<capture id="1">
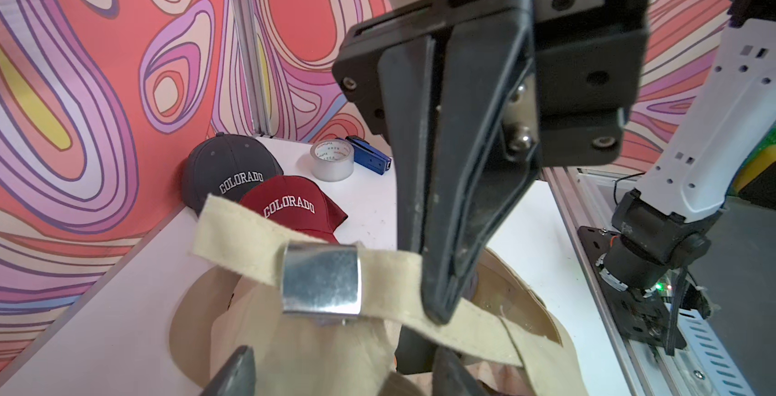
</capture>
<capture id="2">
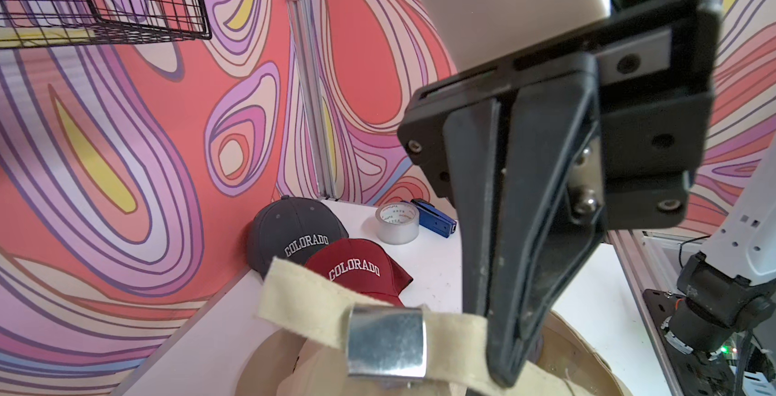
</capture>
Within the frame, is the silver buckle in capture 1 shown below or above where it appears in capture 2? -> Above
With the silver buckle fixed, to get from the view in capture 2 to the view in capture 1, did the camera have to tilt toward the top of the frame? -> No
